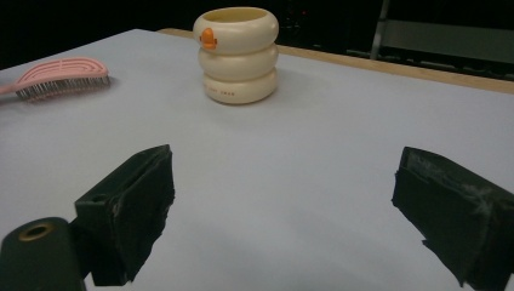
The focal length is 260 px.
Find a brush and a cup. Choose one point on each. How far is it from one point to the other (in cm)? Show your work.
Brush: at (61, 73), depth ≈ 36.7 cm
Cup: at (238, 55), depth ≈ 29.5 cm
Gap across the image ≈ 25.3 cm
Depth gap = 36.7 - 29.5 = 7.2 cm
Total distance = √(gap across the image² + depth gap²) = √(25.3² + 7.2²) = 26.3 cm
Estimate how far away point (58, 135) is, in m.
0.30
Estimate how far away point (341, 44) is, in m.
1.77
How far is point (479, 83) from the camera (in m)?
0.39
